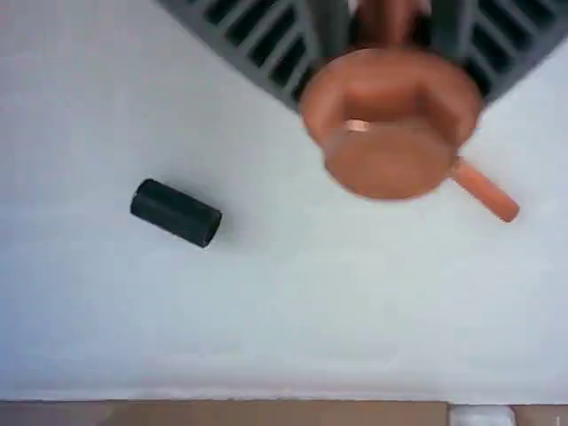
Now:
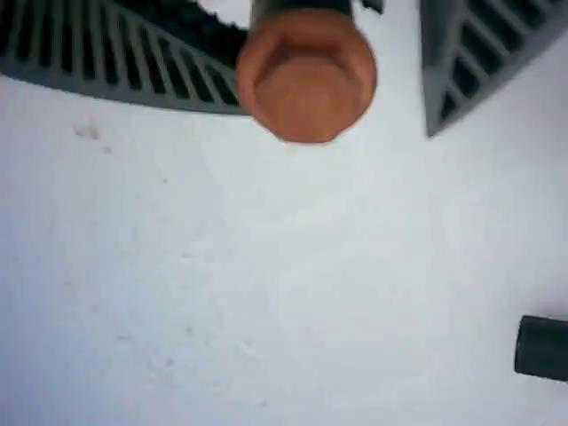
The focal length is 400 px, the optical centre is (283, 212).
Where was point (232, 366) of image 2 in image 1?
[346, 370]
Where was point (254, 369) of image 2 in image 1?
[360, 378]
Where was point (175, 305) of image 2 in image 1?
[321, 312]
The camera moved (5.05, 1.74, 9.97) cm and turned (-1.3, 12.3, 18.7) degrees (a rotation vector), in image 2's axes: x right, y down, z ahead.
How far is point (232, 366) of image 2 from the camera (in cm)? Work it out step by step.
In image 1: (346, 370)
Lens distortion: small
Without the rotation = (346, 370) rotated by (1.3, -12.3, -18.7) degrees = (305, 342)
Disparity in x = 305 - 232 = 73 px
Pixels from centre = 305 - 283 = 22 px
Depth = (focal length * move right - pixels from centre * move ahead) / disparity = (400 * 5.05 - 22 * 9.97) / 73 = (2020 - 219.34) / 73 = 1800.66 / 73 = 24.7 cm
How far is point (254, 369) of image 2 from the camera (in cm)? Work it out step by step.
In image 1: (360, 378)
Lens distortion: small
Without the rotation = (360, 378) rotated by (1.3, -12.3, -18.7) degrees = (320, 344)
Disparity in x = 320 - 254 = 66 px
Pixels from centre = 320 - 283 = 37 px
Depth = (focal length * move right - pixels from centre * move ahead) / disparity = (400 * 5.05 - 37 * 9.97) / 66 = (2020 - 368.89) / 66 = 1651.11 / 66 = 25.0 cm
